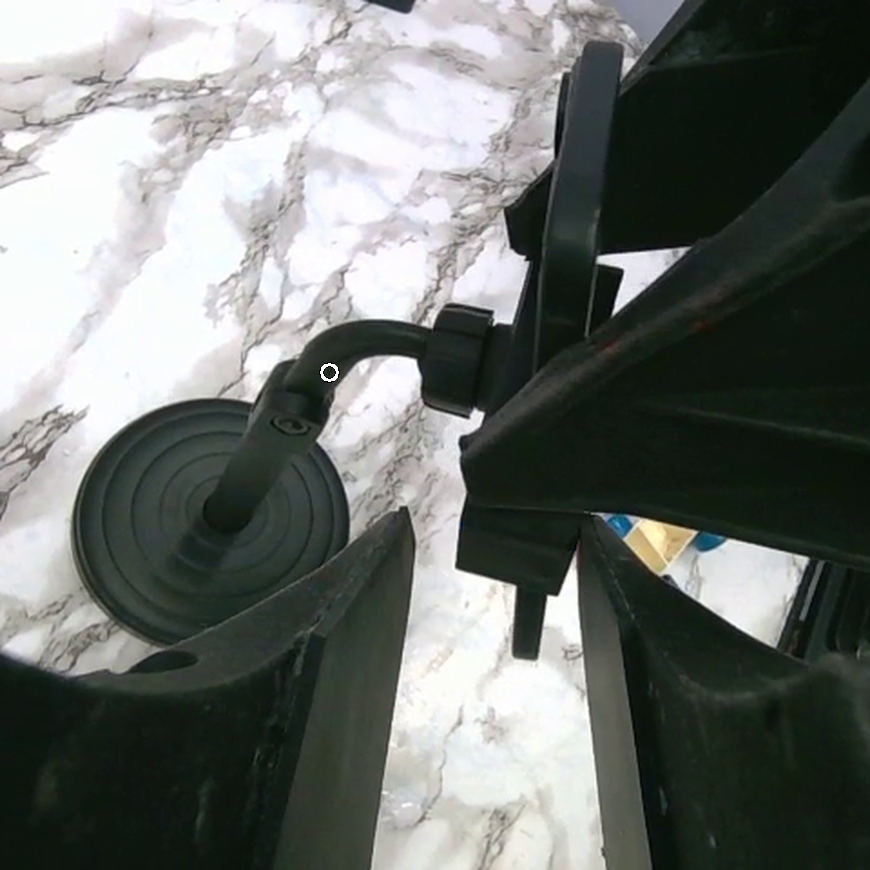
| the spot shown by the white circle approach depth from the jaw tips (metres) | 0.049 |
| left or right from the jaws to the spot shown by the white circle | left |
